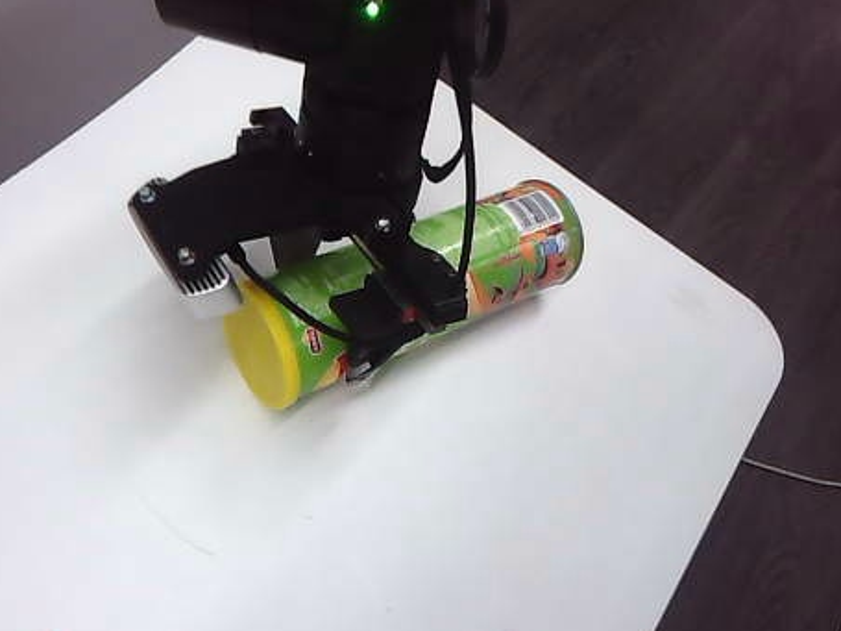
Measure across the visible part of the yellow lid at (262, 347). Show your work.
Physical size ~ 6.0 cm
Edge pixels: (242, 294), (286, 408)
Size in pixels = sqrt((286 - 242)**2 + (408 - 294)**2) = 122 px
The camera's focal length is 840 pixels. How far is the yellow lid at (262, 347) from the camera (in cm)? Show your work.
Distance = focal length * physical size / size in pixels = 840 * 6.0 / 122 = 41.3 cm
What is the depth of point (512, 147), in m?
0.60
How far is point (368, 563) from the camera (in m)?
0.42
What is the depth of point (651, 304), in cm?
55.1
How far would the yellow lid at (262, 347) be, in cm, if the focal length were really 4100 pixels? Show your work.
Distance = focal length * physical size / size in pixels = 4100 * 6.0 / 122 = 201.6 cm
